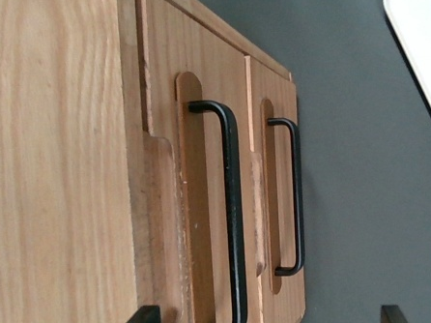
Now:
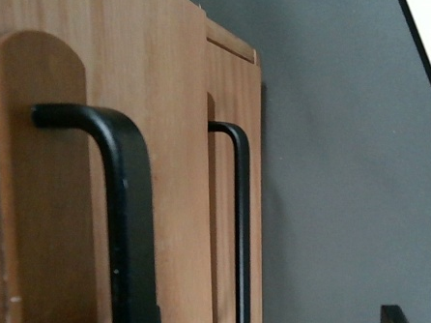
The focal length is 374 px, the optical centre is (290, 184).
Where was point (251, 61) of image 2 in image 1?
[289, 80]
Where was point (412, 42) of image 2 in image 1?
[402, 61]
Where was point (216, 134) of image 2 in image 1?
[275, 127]
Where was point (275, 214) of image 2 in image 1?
[310, 191]
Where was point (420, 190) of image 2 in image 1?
[415, 165]
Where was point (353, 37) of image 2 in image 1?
[360, 60]
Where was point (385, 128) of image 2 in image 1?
[387, 122]
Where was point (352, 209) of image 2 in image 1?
[367, 183]
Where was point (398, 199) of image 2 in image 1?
[400, 173]
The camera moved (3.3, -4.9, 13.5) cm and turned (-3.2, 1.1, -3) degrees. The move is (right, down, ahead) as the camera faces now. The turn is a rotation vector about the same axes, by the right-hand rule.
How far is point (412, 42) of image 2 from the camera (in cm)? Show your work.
Same point in image 1: (402, 61)
Lens distortion: small
With the camera's turn undone = (402, 61) rotated by (3.2, -1.1, 3) degrees = (403, 44)
Parallax in x = 403 - 412 = -9 px, too small to triangulate
Depth ≈ 33.3 cm
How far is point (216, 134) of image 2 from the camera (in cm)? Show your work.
Same point in image 1: (275, 127)
Lens distortion: small
With the camera's turn undone = (275, 127) rotated by (3.2, -1.1, 3) degrees = (271, 104)
Parallax in x = 271 - 216 = 55 px
Pixels from centre = 271 - 290 = -19 px
Depth = (focal length × move right - pixels from centre × move ahead) / parallax = (374 × 3.3 - (-19) × 13.5) / 55 = (1234.2 - (-256.5)) / 55 = 1490.7 / 55 = 27.1 cm
